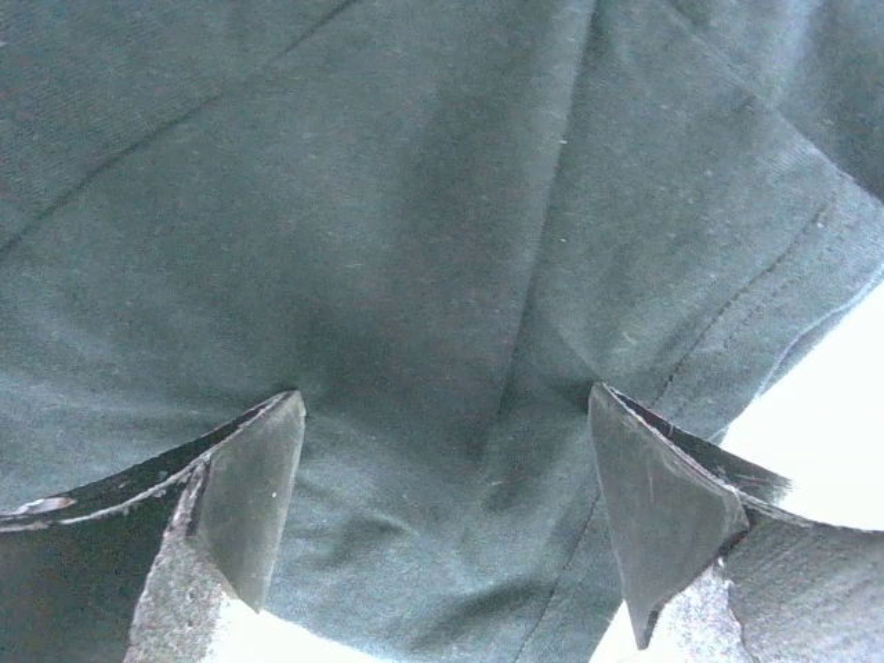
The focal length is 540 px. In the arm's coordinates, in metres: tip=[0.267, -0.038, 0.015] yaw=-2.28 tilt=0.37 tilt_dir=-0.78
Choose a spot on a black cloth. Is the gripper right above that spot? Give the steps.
Black cloth: at (434, 217)
Going straight down, the gripper lands at: (443, 399)
Offset right in the image ≈ -0.002 m
Offset up in the image ≈ 0.050 m
Image right, in the arm's axes = (cos(yaw), sin(yaw)) = (cos(-2.28), sin(-2.28)) = (-0.651, -0.759)
Image up, in the arm's axes = (-sin(yaw), cos(yaw)) = (0.759, -0.651)
Move = offset right * image right + offset up * image up = -0.002 * (-0.651, -0.759) + 0.050 * (0.759, -0.651) = (0.039, -0.031) m
Target = tip + move = (0.267, -0.038) + (0.039, -0.031) = (0.306, -0.069) m
Distance to move = sqrt(0.039^2 + (-0.031)^2) = 0.050 m
Lined up (within 0.02 m)? 0.050 >= 0.02, so no
